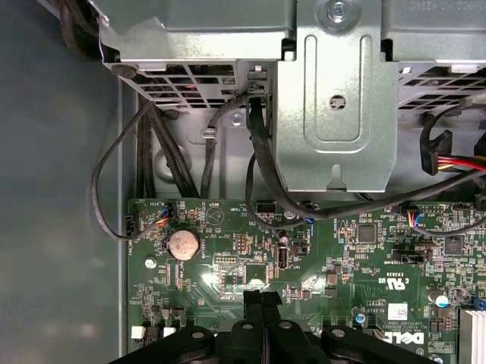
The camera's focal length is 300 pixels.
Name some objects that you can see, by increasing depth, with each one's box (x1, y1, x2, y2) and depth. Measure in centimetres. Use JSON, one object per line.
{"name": "black cable", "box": [248, 99, 484, 220], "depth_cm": 12.8}
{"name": "black cable", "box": [59, 2, 101, 61], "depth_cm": 13.7}
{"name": "black cable connector", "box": [474, 133, 486, 157], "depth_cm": 15.2}
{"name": "black cable connector", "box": [420, 130, 453, 176], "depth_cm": 15.7}
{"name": "black cable", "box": [420, 105, 486, 146], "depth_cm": 17.2}
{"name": "black cable", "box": [200, 93, 249, 199], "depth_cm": 18.1}
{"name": "black cable", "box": [413, 216, 486, 238], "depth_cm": 18.7}
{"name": "cylindrical capacitor", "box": [277, 231, 289, 245], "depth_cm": 19.1}
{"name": "cylindrical capacitor", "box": [428, 290, 449, 308], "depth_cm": 19.3}
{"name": "cylindrical capacitor", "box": [352, 306, 366, 324], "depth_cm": 19.5}
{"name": "green circuit board", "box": [128, 199, 486, 364], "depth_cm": 20.1}
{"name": "black cable", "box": [149, 107, 200, 198], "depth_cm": 21.2}
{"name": "black cable", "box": [148, 112, 189, 198], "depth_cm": 21.2}
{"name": "black cable", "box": [135, 121, 144, 199], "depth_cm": 21.6}
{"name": "black cable", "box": [140, 115, 156, 199], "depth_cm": 21.8}

